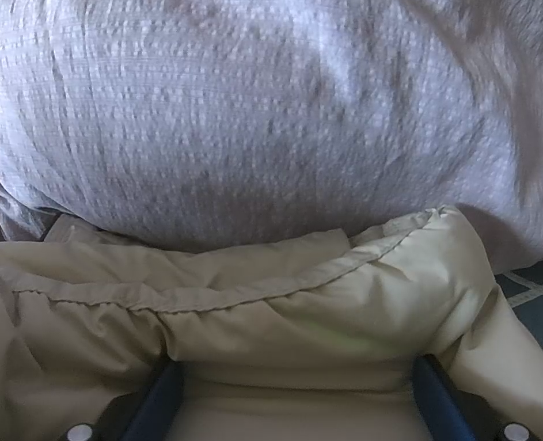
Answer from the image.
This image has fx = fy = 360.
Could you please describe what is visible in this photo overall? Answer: A smooth, wrinkled piece of fabric with a stitched edge lies across the lower part of the view, with a plump, textured cloth item behind it. Two dark gripper fingers reach in from the bottom corners and press into the smooth fabric.
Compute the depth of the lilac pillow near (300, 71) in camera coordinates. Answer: roughly 9.8 cm
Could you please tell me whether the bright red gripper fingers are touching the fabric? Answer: They are touching it, but they're dark, not red.
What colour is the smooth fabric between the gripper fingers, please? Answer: Pale beige or khaki.
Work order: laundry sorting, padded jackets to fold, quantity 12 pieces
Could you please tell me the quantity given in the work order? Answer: 12 pieces.
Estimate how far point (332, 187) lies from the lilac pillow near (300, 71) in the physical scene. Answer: roughly 4.4 cm
